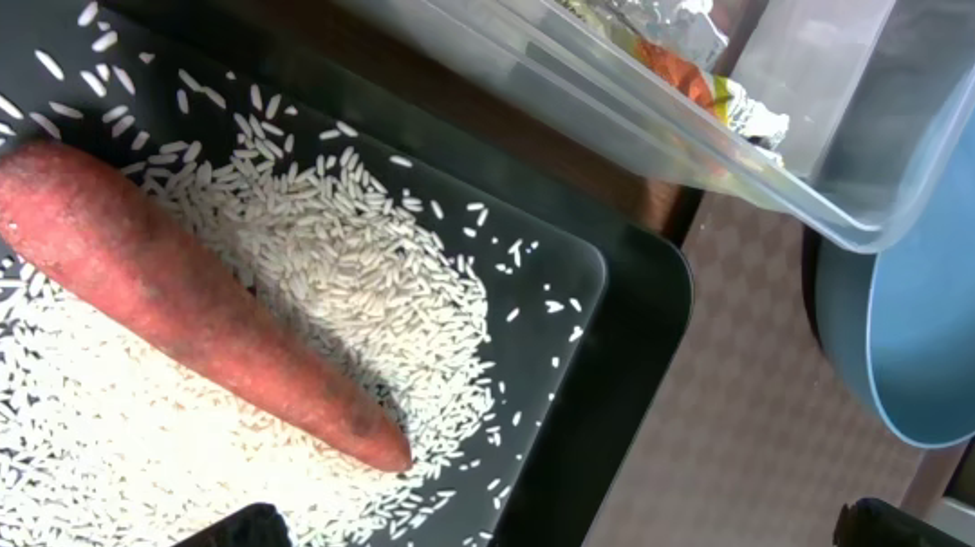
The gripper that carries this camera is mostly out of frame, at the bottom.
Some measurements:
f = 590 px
Q: which direction should the robot hand go, and how much, to face the carrot seen at (62, 206) straight on
Use cm. Round it. Digits only. Count right and up as positive.
A: (-11, +4)
Q: Would the carrot seen at (62, 206) remain out ahead of the end effector after it moves 11 centimeters forward?
A: No
